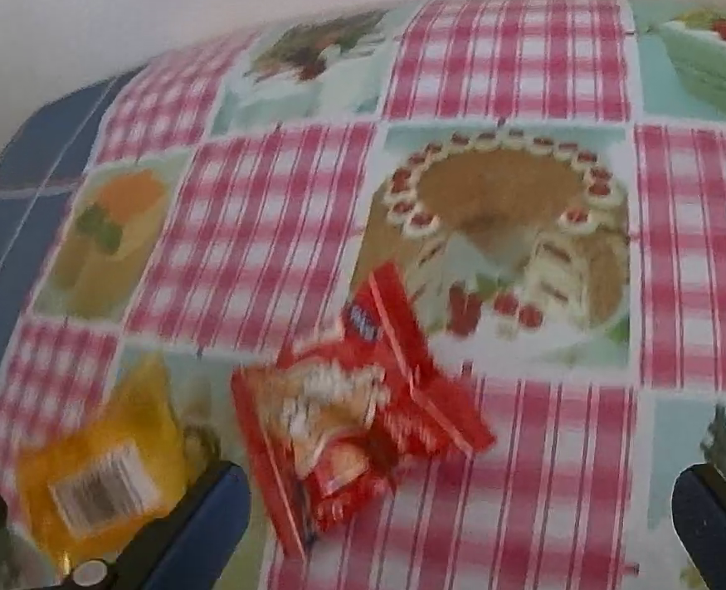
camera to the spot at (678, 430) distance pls Close to 14.0 cm.
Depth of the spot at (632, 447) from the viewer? 14.4 cm or so.
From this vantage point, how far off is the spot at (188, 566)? Looks like 8.0 cm.
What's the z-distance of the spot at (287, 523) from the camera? About 16.5 cm.
